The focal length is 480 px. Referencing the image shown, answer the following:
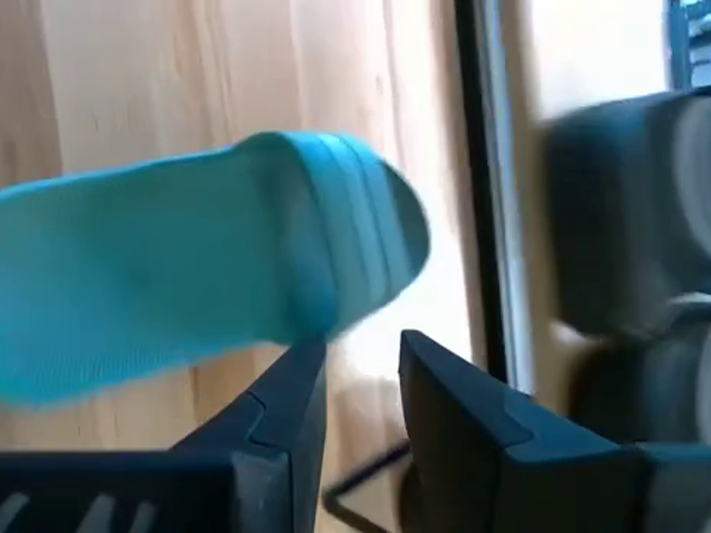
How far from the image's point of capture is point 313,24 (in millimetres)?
298

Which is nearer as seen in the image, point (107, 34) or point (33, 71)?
point (33, 71)

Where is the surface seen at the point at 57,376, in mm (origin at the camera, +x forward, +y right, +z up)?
(170, -110, -41)

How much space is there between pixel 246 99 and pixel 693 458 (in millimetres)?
260

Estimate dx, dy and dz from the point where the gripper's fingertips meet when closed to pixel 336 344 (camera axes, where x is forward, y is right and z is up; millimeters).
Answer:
(190, -15, -30)

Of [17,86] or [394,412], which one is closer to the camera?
[17,86]

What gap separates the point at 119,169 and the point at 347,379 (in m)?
0.181

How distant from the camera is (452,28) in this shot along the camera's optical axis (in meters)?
0.414

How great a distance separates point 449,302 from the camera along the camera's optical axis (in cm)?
39.1

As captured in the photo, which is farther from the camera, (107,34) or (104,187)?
(107,34)

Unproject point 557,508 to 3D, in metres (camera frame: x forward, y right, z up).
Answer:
(0.049, 0.020, -0.024)

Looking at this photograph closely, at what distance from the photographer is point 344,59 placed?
31.6cm

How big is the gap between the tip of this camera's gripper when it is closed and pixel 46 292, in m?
0.132

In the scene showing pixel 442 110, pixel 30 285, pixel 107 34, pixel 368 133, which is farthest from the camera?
pixel 442 110

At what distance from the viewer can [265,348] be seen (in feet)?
0.852

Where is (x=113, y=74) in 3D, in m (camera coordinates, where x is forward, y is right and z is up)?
(0.208, -0.109, 0.086)

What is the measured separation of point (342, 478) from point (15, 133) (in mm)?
252

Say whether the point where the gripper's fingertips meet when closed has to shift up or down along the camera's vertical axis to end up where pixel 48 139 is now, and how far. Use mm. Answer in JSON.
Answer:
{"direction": "up", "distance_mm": 71}

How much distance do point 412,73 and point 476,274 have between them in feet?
0.567

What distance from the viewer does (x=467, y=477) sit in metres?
0.071

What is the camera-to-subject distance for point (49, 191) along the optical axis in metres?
0.172

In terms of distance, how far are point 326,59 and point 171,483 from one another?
308mm

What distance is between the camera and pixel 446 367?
8.5cm

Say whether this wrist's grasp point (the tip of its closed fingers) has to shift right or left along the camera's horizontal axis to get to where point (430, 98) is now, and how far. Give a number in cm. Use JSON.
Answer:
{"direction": "right", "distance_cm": 5.5}

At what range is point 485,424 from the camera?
2.60 inches

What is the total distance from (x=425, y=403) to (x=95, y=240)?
0.150 meters

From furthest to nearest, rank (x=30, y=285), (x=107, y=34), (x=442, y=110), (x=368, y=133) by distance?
(x=442, y=110)
(x=368, y=133)
(x=107, y=34)
(x=30, y=285)
